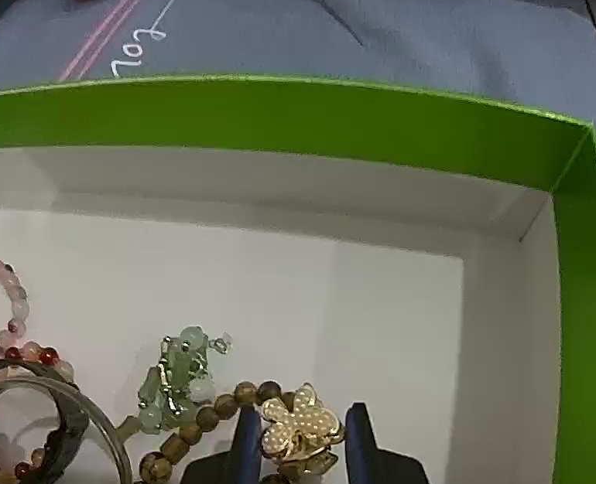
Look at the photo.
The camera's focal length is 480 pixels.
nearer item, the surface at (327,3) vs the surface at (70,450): the surface at (70,450)
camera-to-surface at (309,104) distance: 13.8 cm
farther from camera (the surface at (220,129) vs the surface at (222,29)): the surface at (222,29)
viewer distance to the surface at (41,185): 20.4 cm
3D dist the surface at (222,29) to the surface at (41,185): 13.8 cm
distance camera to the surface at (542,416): 12.1 cm
